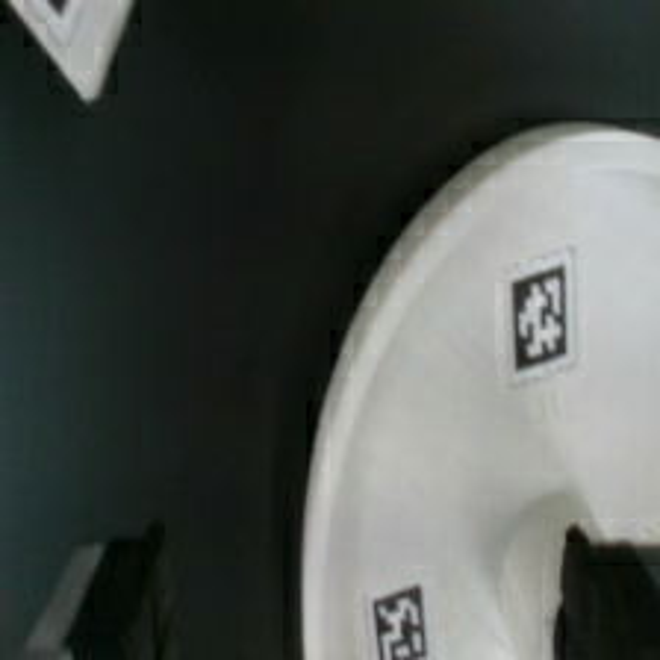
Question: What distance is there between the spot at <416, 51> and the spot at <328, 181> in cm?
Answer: 4

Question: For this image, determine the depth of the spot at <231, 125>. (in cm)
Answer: 15

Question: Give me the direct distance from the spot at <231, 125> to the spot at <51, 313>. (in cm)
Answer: 7

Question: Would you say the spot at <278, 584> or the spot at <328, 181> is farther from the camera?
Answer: spot at <278, 584>

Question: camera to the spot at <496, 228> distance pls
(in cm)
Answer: 16

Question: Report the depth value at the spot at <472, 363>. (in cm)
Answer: 17

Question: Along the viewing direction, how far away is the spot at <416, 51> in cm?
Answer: 15

